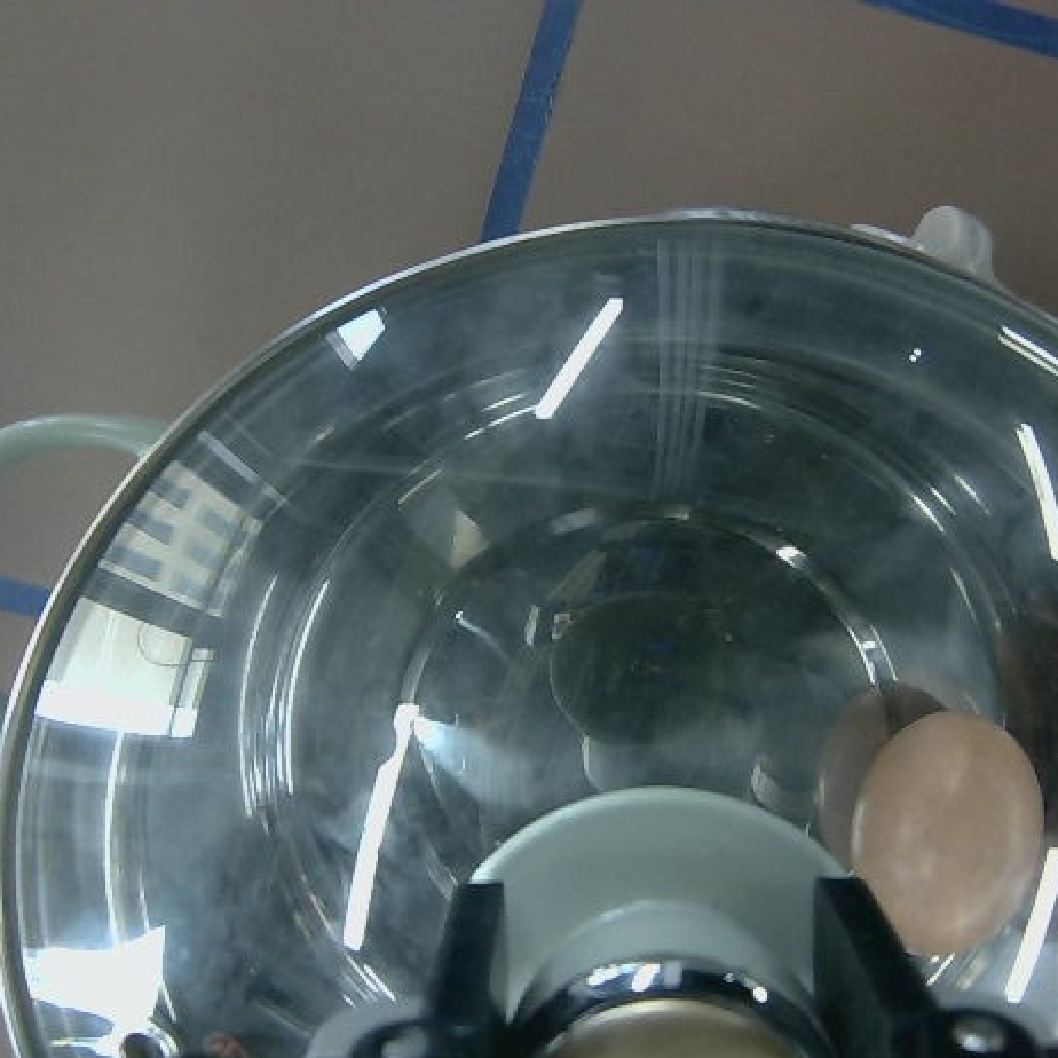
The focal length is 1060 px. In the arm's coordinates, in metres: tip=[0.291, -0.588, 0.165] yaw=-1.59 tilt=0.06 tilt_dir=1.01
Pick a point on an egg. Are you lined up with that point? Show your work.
Egg: at (946, 818)
Spot straight below the gripper: (657, 940)
Gap right in the image ≈ 0.067 m
Gap up in the image ≈ -0.008 m (as if seen from straight overhead; perspective puts the point's pixel above the landing spot)
Image right, in the arm's axes = (cos(yaw), sin(yaw)) = (cos(-1.59), sin(-1.59)) = (-0.019, -1.000)
Image up, in the arm's axes = (-sin(yaw), cos(yaw)) = (1.000, -0.019)
Move = gap right × image right + gap up × image up = 0.067 × (-0.019, -1.000) + (-0.008) × (1.000, -0.019) = (-0.009, -0.067) m
Target = tip + move = (0.291, -0.588) + (-0.009, -0.067) = (0.282, -0.655) m
Length of the move = √((-0.009)² + (-0.067)²) = 0.068 m
Lined up (within 0.02 m)? 0.068 ≥ 0.02, so no
